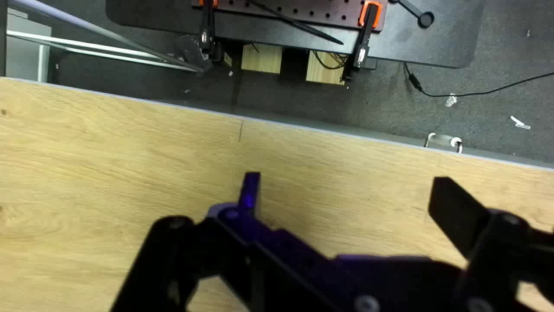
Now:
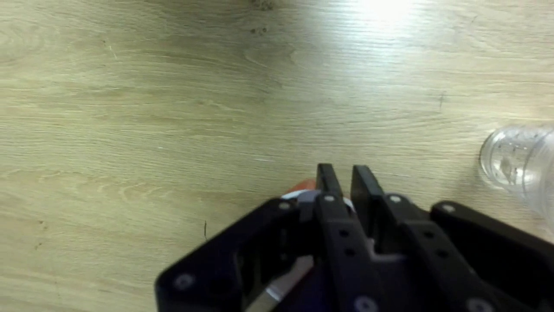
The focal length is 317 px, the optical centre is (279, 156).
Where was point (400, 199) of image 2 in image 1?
on the gripper
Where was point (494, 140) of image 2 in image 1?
out of view
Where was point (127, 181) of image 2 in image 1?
out of view
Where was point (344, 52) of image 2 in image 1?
hidden
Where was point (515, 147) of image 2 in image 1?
out of view
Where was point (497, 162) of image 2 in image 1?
out of view
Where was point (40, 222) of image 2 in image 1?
out of view
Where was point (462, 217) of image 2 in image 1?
on the gripper
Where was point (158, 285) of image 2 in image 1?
on the gripper
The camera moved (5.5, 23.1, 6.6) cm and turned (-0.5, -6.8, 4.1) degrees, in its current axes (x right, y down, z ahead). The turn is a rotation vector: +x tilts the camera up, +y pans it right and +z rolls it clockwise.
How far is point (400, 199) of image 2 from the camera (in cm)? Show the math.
Match in image 1: it moves with the camera, so can't triangulate
Depth ≈ 12.9 cm
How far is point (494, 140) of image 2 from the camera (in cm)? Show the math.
Match in image 1: out of view, so can't triangulate
Depth ≈ 30.0 cm
